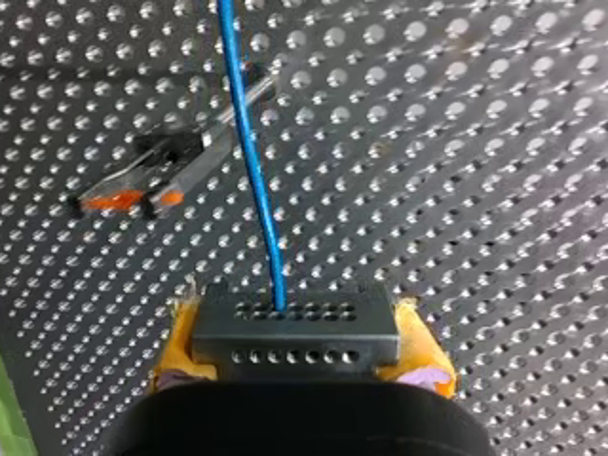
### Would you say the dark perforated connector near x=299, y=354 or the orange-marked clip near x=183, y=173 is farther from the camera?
That would be the orange-marked clip.

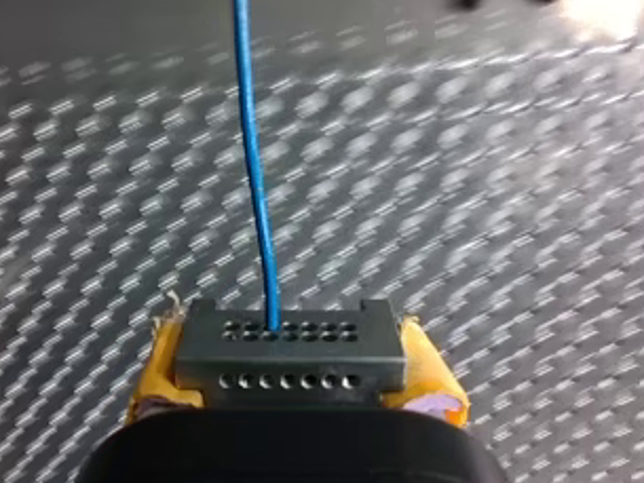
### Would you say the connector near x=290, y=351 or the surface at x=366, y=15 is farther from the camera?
That would be the surface at x=366, y=15.

